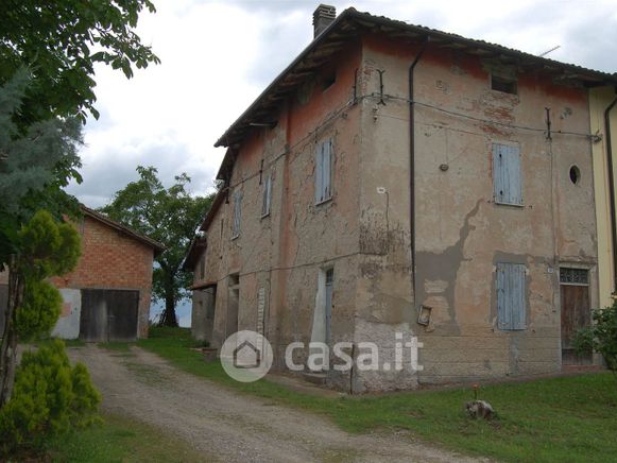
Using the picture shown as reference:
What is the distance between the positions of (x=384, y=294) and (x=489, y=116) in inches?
178

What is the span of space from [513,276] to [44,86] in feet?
30.6

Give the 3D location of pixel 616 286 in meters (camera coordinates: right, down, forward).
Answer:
(6.87, 1.22, 13.28)

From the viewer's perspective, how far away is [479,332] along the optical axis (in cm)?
1168

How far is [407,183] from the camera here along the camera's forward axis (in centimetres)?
1155

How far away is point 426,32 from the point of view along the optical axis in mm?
11226

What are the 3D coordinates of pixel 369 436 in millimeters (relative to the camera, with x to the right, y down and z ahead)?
(743, 2520, 7375)

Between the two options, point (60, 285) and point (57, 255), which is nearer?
point (57, 255)

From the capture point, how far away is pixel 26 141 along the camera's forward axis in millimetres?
5016

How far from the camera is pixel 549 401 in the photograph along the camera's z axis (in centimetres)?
942

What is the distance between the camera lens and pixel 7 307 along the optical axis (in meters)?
5.55

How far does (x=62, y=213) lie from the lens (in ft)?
25.5

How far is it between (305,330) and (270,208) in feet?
12.6

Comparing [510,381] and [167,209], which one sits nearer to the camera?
[510,381]

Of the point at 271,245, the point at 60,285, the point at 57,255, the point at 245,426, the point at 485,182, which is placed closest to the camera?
the point at 57,255

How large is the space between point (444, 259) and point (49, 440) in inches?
312

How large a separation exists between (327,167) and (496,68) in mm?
4168

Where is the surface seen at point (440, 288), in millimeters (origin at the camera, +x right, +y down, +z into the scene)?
(2519, 1086, 11468)

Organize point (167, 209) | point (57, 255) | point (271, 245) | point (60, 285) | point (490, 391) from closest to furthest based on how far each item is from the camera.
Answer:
point (57, 255) → point (490, 391) → point (271, 245) → point (60, 285) → point (167, 209)

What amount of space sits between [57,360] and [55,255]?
0.95m

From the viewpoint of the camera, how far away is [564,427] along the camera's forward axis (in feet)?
25.4

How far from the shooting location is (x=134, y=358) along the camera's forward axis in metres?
16.5

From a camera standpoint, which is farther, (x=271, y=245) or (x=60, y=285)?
(x=60, y=285)
